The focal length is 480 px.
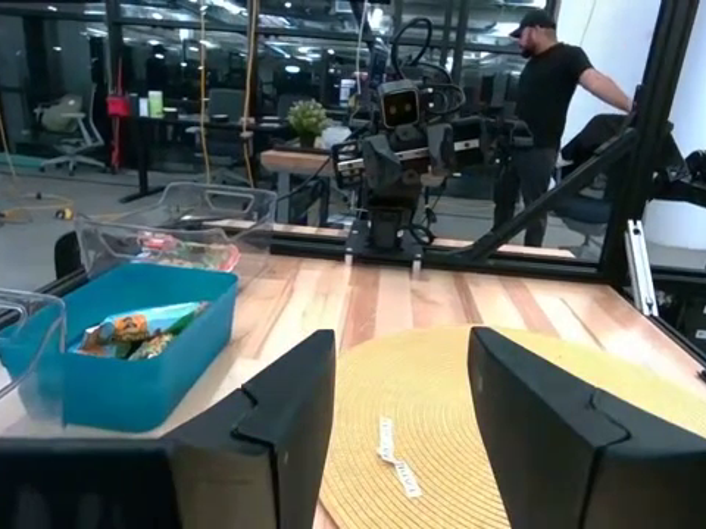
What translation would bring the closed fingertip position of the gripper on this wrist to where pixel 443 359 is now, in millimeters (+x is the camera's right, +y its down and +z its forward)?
(81, 77, 376)

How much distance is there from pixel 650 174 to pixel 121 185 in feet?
17.056

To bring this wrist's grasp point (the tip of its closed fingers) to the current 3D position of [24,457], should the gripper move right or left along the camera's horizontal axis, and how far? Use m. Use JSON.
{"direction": "left", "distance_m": 0.037}

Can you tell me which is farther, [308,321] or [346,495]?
[308,321]

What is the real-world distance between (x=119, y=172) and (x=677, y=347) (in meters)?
5.461

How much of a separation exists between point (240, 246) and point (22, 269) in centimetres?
269.6

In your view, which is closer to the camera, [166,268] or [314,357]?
[314,357]

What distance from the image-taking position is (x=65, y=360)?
335 millimetres

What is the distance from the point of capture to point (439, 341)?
521mm

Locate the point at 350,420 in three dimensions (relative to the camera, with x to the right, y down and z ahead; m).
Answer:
(-0.001, 0.127, 0.383)

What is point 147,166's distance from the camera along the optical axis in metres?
4.762

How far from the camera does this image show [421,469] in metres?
0.335

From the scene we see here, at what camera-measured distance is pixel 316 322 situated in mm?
551

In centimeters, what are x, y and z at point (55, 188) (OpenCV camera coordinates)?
(-291.1, -74.0, 469.2)

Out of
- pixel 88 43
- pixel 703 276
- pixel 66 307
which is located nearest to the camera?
pixel 66 307

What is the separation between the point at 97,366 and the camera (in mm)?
335

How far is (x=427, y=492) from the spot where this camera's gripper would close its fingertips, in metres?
0.248

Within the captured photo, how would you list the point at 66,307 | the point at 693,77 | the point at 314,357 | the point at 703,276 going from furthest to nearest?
the point at 693,77, the point at 703,276, the point at 66,307, the point at 314,357

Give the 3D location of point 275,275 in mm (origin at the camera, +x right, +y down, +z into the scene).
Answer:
(-110, 16, 687)

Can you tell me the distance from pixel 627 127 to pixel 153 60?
4.718 metres

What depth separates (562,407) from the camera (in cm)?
6.7

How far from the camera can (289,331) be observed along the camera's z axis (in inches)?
20.73

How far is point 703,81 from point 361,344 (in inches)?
134.68

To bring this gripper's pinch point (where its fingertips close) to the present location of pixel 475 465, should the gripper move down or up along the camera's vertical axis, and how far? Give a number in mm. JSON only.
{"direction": "down", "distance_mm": 126}

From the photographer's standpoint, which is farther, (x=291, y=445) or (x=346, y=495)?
(x=346, y=495)

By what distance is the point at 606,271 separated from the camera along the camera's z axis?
0.740m

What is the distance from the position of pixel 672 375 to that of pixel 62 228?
397.0cm
